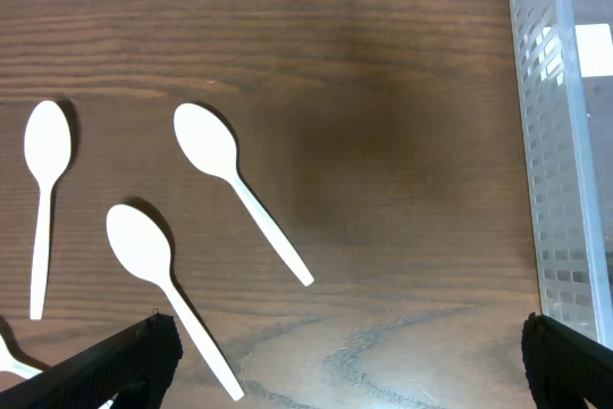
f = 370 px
1. Which of left or right would make the claim 'the white spoon at (x=204, y=138) isn't on the gripper's ___' the truth, judging by the camera view? Format: JSON
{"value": "right"}
2. Is it false that the white plastic utensil at (x=45, y=131) sits right of the photo's centre? Format: JSON
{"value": "yes"}
3. If a robot told to pick up whichever of the white plastic utensil at (x=45, y=131) or the white spoon at (x=204, y=138) is on the right grabbed the wrong one, which did it grab? Format: JSON
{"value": "the white plastic utensil"}
